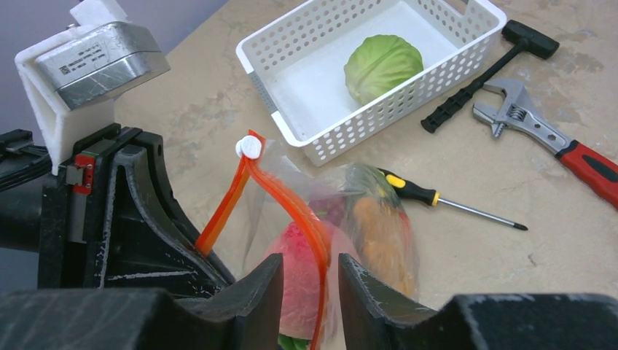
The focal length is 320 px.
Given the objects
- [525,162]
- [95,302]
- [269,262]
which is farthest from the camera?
[525,162]

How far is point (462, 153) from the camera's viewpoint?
400mm

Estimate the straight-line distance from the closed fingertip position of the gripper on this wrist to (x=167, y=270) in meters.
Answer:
0.106

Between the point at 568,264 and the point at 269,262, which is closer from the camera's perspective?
the point at 269,262

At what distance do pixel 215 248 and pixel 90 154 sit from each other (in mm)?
302

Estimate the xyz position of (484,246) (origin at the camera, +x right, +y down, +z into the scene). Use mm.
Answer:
(191, 76, 353)

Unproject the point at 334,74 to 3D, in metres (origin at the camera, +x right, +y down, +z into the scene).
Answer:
(0.031, -0.164, 0.495)

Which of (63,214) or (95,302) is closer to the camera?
(95,302)

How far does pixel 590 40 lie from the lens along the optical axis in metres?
0.418

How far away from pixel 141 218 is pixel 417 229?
0.986 feet

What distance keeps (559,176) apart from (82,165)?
0.448 metres

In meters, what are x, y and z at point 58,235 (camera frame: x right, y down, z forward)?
(-0.127, 0.028, 0.155)

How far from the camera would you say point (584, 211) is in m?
0.343

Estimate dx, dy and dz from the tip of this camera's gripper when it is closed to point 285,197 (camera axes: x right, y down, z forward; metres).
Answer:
(-0.013, -0.026, 0.024)

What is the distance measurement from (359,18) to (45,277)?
510 mm

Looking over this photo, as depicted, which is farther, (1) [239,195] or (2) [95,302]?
(1) [239,195]

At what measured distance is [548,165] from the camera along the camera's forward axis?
370mm

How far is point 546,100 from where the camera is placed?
40.1cm

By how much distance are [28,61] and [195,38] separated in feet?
1.817

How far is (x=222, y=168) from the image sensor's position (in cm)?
48.1

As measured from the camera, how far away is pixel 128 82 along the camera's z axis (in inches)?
5.44

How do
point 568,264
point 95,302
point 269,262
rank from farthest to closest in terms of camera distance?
point 568,264 > point 269,262 > point 95,302

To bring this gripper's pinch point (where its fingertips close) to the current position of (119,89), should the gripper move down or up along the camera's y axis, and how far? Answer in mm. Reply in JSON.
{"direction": "up", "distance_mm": 77}

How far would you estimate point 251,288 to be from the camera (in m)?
0.092

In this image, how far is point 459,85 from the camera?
0.436 m

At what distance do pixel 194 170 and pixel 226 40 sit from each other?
10.53 inches

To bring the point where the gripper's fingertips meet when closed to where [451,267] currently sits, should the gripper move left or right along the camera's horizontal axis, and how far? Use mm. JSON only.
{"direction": "right", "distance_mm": 156}
